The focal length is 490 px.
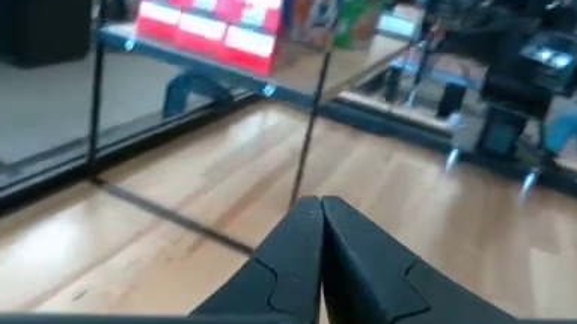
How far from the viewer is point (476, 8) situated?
578 millimetres

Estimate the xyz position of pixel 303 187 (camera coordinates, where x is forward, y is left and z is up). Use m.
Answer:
(0.549, -0.017, -0.028)

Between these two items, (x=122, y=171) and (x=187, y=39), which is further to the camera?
(x=122, y=171)

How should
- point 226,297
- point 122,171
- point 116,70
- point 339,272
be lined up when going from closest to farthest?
point 226,297, point 339,272, point 122,171, point 116,70

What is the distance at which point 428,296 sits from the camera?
0.211 ft

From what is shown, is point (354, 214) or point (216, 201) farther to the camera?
point (216, 201)

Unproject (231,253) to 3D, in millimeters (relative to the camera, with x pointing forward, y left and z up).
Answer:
(410, 48, -76)

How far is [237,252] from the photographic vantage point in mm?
414

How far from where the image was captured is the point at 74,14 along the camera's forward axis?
327.0 cm

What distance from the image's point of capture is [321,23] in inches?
18.22

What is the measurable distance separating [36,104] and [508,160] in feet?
8.700

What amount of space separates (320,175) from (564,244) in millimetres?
281

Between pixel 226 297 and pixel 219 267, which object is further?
pixel 219 267

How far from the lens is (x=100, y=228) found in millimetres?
403

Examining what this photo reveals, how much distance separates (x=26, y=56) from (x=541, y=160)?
3.287 metres

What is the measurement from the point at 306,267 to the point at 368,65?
44.0 cm

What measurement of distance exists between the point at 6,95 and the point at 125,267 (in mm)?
2823

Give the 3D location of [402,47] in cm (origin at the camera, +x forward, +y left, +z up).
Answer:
(64.4, -15.2, 15.3)

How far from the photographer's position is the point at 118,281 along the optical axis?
35.2 cm

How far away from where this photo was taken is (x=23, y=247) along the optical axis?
0.362 m

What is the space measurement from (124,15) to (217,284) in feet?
0.793

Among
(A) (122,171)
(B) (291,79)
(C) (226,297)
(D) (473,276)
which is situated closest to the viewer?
(C) (226,297)

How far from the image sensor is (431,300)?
0.063 metres
